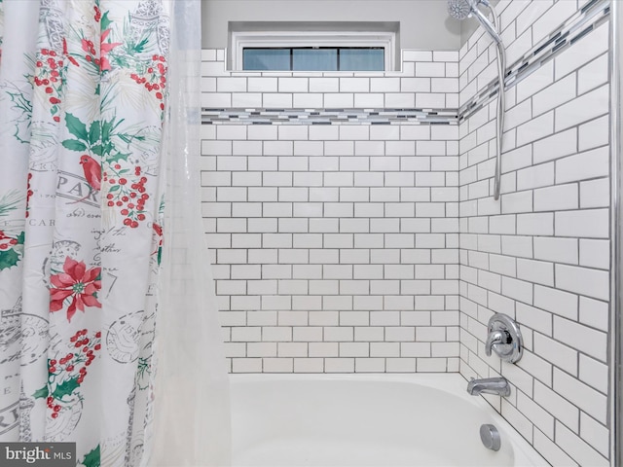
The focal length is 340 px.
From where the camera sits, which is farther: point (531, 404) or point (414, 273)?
point (414, 273)

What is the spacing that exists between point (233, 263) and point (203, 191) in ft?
1.20

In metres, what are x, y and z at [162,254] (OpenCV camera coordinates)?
(-0.33, 0.05, 0.75)

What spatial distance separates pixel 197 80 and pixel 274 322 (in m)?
1.13

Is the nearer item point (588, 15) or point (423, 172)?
point (588, 15)

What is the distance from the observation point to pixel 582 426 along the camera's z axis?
854 millimetres

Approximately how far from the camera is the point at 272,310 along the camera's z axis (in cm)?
161

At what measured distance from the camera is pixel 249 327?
1604 mm

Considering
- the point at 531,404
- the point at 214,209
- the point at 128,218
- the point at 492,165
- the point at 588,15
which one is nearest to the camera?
the point at 128,218

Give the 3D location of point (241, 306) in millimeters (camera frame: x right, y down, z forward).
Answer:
(-330, 349, 1603)

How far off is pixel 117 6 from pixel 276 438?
1.69 m

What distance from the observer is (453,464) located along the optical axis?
1.42 m

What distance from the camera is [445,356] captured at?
1.62 m

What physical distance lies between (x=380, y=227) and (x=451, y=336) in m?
0.62

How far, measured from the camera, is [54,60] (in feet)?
2.21

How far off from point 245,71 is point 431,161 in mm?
986

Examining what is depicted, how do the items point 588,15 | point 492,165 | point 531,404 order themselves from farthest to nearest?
point 492,165 → point 531,404 → point 588,15

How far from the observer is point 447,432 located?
57.0 inches

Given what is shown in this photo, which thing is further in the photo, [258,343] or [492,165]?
[258,343]

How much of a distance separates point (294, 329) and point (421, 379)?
63 centimetres

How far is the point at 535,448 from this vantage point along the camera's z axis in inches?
41.0

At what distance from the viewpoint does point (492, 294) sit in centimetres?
130

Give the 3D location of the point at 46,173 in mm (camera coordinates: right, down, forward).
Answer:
(-527, -119, 670)
